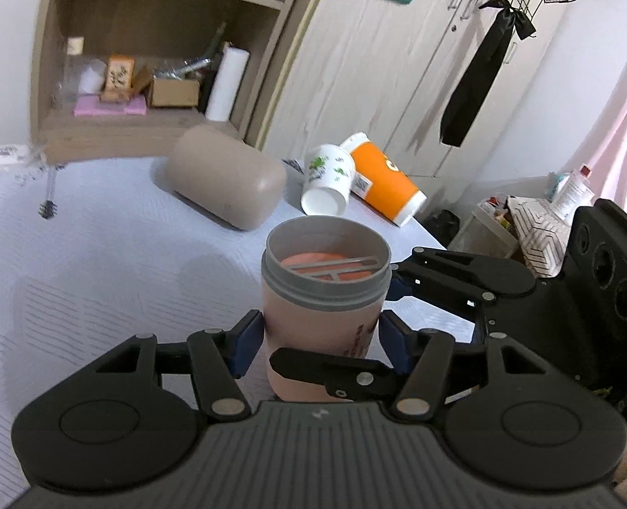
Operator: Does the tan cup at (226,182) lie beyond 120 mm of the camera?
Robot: Yes
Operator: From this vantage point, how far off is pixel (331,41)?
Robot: 534 mm
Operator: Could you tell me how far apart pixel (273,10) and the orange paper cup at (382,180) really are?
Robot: 444 mm
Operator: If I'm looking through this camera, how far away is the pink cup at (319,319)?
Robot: 124 mm
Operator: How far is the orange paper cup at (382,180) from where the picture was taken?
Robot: 419 mm
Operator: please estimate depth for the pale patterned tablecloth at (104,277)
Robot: 204 mm
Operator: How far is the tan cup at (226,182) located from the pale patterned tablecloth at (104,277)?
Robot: 133 mm
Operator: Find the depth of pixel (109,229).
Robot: 237 mm
